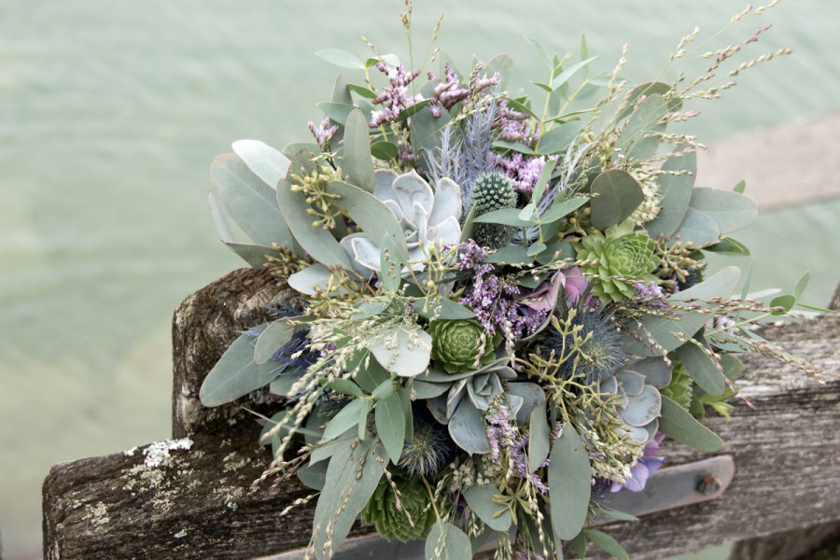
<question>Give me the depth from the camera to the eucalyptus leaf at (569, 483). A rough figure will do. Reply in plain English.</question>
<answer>Roughly 54cm.</answer>
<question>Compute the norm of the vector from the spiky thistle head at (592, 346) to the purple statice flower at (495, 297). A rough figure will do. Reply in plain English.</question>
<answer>Roughly 6cm.</answer>
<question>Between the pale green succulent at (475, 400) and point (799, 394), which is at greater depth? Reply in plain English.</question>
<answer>Point (799, 394) is more distant.</answer>
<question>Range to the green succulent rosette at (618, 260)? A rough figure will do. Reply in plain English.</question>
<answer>The depth is 53cm.</answer>
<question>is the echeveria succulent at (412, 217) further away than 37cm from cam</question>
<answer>yes</answer>
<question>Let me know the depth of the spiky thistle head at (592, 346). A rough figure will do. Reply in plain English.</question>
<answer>That's 54cm.</answer>
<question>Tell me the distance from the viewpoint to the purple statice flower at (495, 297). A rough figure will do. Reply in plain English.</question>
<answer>54cm from the camera.</answer>
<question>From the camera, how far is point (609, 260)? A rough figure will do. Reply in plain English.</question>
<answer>Looks like 54cm.</answer>
